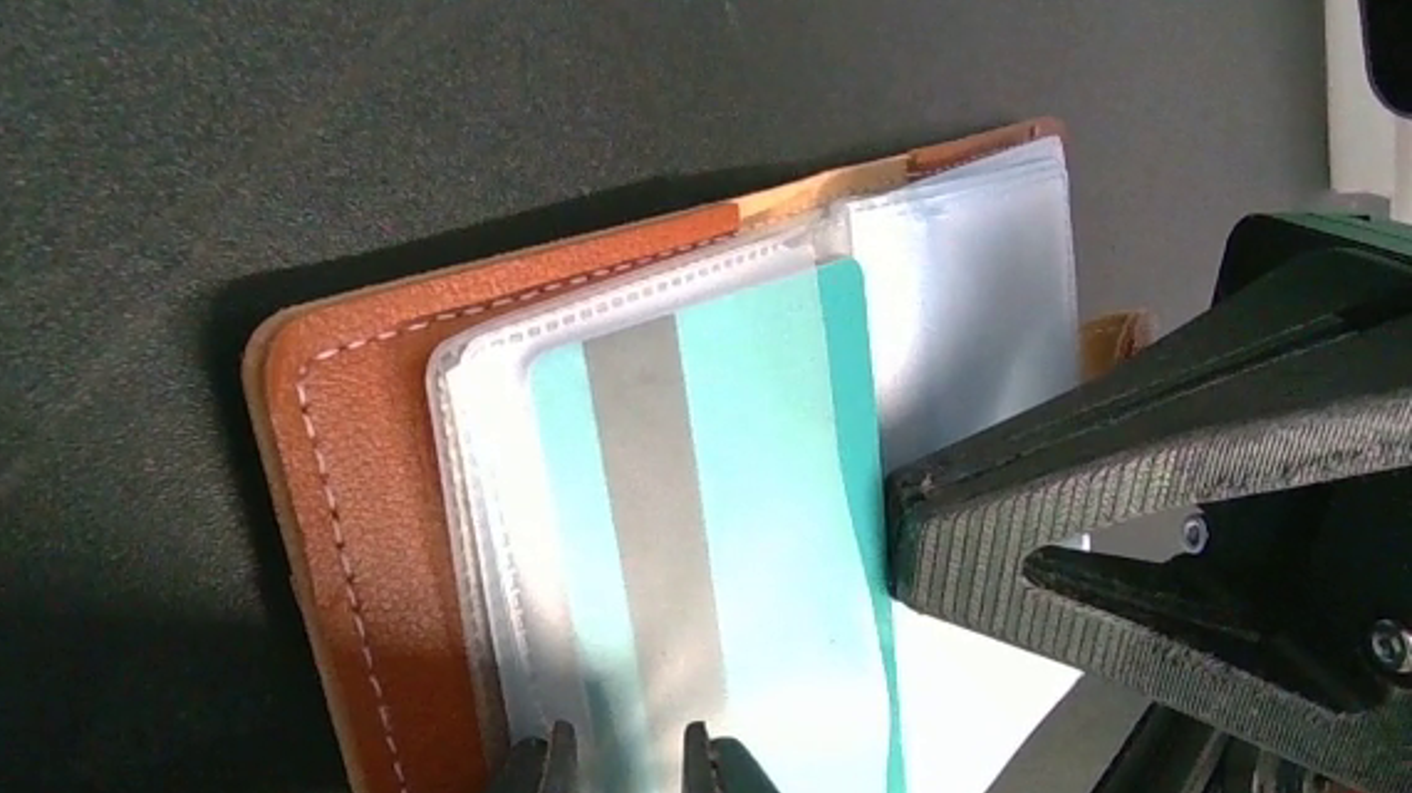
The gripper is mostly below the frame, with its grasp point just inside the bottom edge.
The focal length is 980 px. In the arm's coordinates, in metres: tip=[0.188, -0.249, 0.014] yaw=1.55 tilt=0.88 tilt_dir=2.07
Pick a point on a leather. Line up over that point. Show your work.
Leather: pixel (335, 368)
Going straight down, the gripper lands at: (603, 779)
Gap right in the picture ≈ -0.029 m
Gap up in the picture ≈ 0.040 m
Picture right, in the arm's axes = (cos(yaw), sin(yaw)) = (cos(1.55), sin(1.55)) = (0.021, 1.000)
Picture up, in the arm's axes = (-sin(yaw), cos(yaw)) = (-1.000, 0.021)
Move = gap right × picture right + gap up × picture up = -0.029 × (0.021, 1.000) + 0.040 × (-1.000, 0.021) = (-0.041, -0.028) m
New position = tip + move = (0.188, -0.249) + (-0.041, -0.028) = (0.147, -0.277) m
Distance to move = √((-0.041)² + (-0.028)²) = 0.050 m
Lined up to begin with (within 0.02 m)? 0.050 ≥ 0.02, so no
